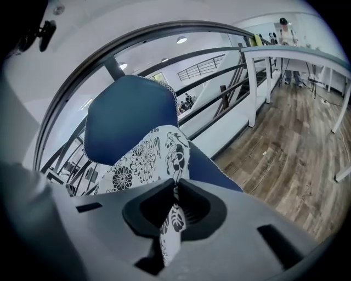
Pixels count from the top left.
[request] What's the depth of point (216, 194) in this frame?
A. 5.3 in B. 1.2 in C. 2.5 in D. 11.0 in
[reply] C. 2.5 in
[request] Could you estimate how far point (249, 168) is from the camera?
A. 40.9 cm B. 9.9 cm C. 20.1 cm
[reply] A. 40.9 cm
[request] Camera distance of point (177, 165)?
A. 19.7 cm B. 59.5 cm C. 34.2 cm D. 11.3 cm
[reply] D. 11.3 cm
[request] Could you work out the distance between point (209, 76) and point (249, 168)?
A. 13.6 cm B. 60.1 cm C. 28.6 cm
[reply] B. 60.1 cm
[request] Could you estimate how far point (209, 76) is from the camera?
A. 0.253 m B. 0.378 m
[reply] B. 0.378 m
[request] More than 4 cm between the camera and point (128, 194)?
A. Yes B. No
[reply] A. Yes
